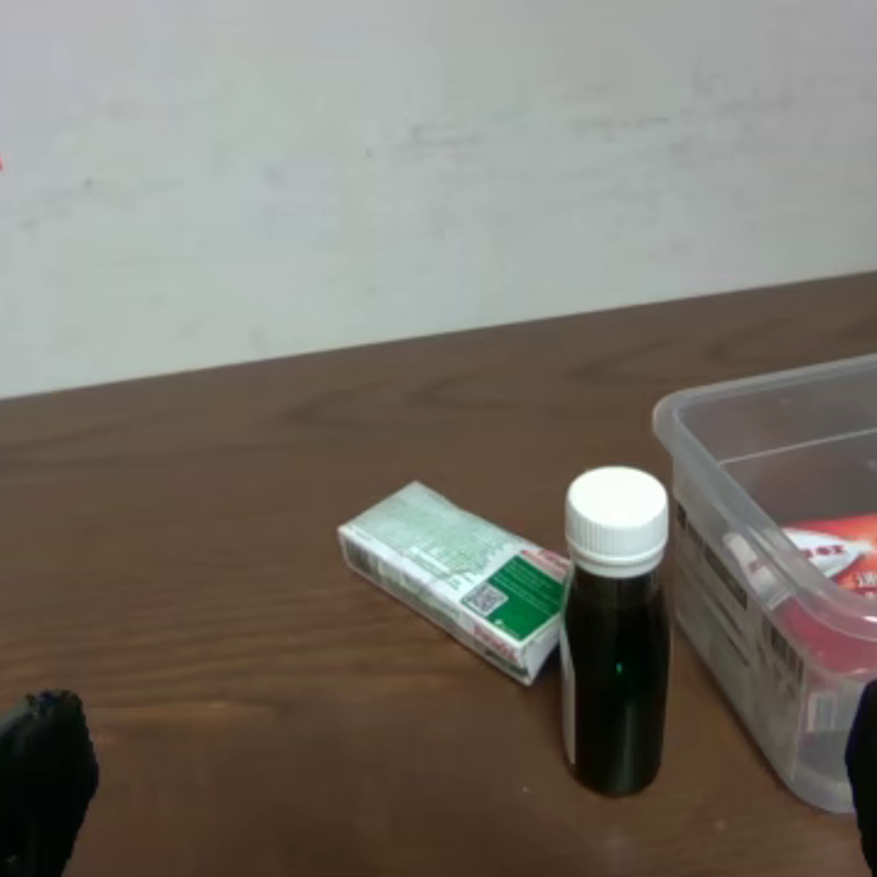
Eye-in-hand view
- If you kept only the pixel columns with index above width / 2, would the part of the container at (x=740, y=428) still be visible?
(A) yes
(B) no
- (A)
- From the wrist camera's view, on which side of the gripper, left or right, could another object sit while sharing the bottle at (x=615, y=642)'s side?
(A) left
(B) right
- (B)
